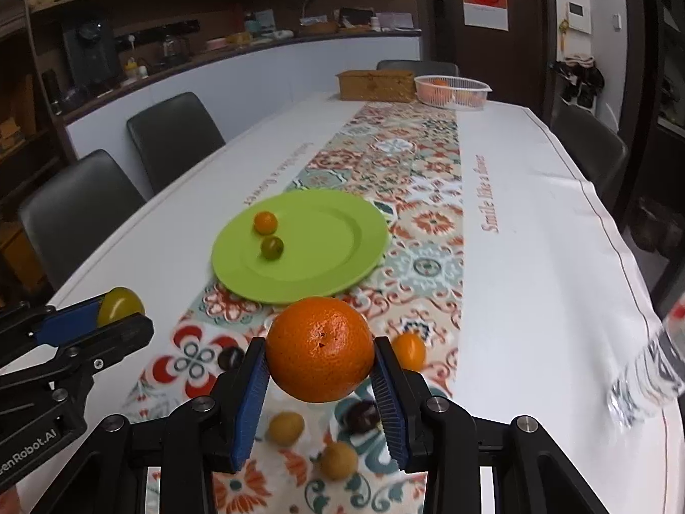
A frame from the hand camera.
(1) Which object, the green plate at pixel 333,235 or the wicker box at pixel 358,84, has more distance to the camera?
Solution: the wicker box
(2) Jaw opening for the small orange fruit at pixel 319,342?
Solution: 3.9 centimetres
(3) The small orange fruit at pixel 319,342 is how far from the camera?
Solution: 10.3 centimetres
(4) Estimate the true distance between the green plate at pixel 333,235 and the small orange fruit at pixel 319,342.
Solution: 30.1 centimetres
